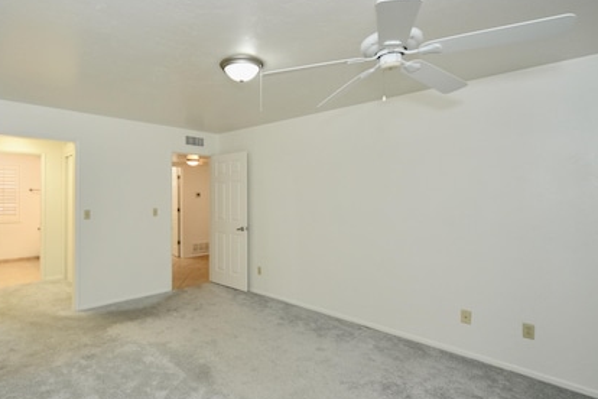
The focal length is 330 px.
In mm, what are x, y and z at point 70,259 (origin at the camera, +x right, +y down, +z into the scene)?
(-3687, 957, 4623)

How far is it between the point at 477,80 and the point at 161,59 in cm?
266

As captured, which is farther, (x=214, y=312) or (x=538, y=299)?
(x=214, y=312)

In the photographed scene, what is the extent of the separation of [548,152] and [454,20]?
148 centimetres

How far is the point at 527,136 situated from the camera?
3053 mm

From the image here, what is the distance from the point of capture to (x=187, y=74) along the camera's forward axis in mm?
2552

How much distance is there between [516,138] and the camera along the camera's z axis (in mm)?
3094

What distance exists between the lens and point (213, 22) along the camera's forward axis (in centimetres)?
183

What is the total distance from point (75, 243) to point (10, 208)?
3815 millimetres

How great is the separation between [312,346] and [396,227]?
4.74ft

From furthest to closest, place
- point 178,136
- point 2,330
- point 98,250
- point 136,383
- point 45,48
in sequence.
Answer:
point 178,136
point 98,250
point 2,330
point 136,383
point 45,48

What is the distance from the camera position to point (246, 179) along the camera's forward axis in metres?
4.68

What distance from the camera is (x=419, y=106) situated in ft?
11.4

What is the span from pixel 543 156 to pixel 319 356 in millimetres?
2392

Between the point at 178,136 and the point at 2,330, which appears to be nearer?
the point at 2,330

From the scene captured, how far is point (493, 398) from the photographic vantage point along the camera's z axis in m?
2.65

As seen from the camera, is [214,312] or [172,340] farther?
[214,312]

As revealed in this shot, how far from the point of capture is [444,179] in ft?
11.1

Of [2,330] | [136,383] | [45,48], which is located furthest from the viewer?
[2,330]

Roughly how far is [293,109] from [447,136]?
1.56 m

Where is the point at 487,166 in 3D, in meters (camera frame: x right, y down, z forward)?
(1.51, -0.28, 3.21)

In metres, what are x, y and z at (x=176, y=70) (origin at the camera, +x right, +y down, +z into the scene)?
(-0.99, -1.02, 2.44)

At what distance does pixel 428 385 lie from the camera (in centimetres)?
272
